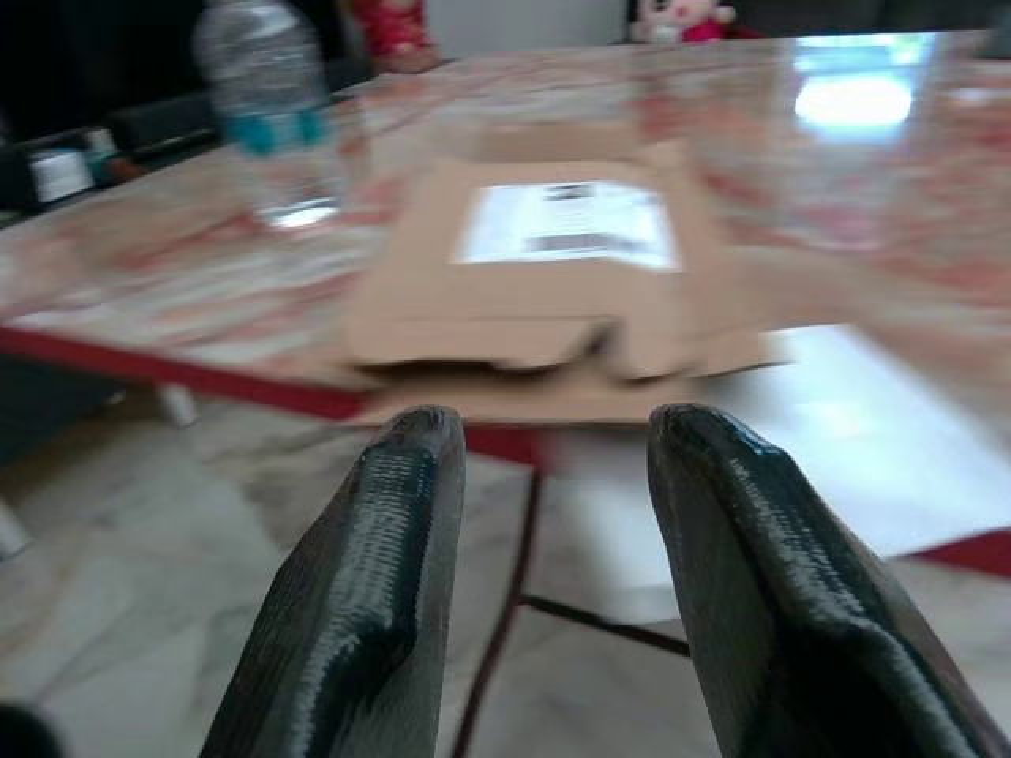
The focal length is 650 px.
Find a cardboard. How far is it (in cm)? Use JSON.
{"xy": [602, 338], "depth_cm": 23.6}
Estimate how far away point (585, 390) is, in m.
0.210
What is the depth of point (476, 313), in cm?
24.9
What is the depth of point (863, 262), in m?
0.291
